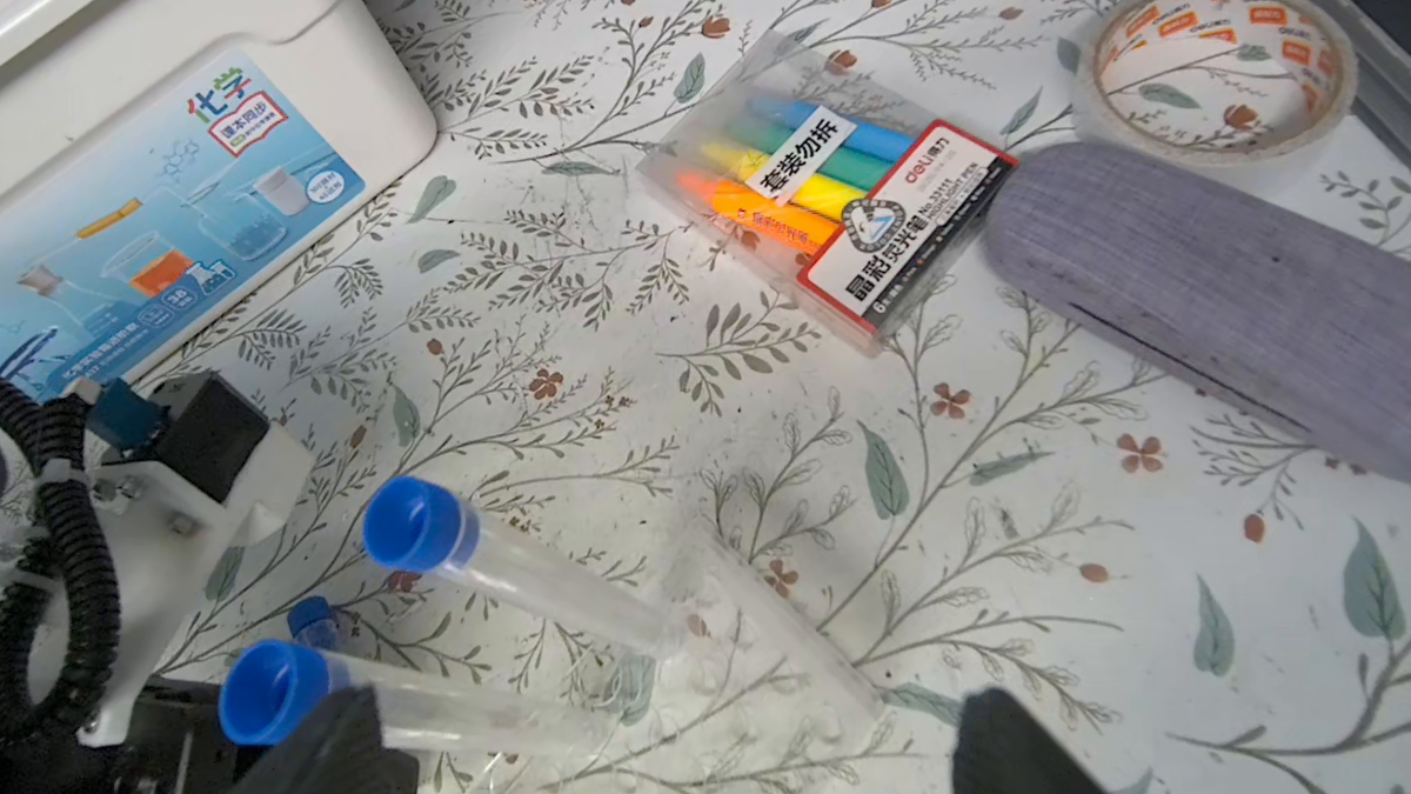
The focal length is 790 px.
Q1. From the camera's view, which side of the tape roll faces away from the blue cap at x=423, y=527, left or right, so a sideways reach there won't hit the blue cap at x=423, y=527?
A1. right

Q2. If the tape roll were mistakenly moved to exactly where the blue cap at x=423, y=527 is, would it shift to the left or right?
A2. left

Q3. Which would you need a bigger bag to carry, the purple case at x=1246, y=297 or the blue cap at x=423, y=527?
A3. the purple case

